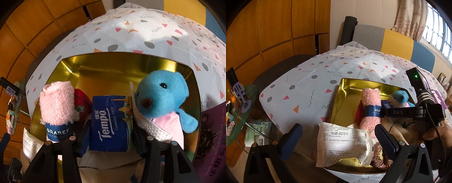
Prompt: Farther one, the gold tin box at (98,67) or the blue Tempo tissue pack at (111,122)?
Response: gold tin box

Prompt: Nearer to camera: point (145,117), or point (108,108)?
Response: point (145,117)

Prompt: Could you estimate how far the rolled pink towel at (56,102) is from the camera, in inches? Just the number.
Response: 3.3

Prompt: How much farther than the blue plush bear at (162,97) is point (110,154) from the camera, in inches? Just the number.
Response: 1.3

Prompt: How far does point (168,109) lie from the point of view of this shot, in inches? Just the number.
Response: 2.9

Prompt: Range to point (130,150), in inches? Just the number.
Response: 3.5

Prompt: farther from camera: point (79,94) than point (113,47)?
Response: No

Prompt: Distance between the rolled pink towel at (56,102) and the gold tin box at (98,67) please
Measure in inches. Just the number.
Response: 5.1

